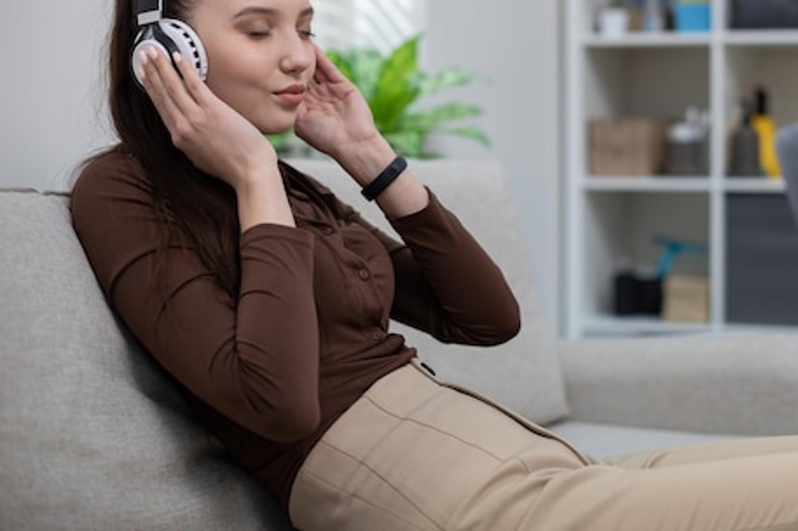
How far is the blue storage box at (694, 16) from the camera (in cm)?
439.5
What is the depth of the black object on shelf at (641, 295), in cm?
455.5
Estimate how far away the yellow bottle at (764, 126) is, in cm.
444.9
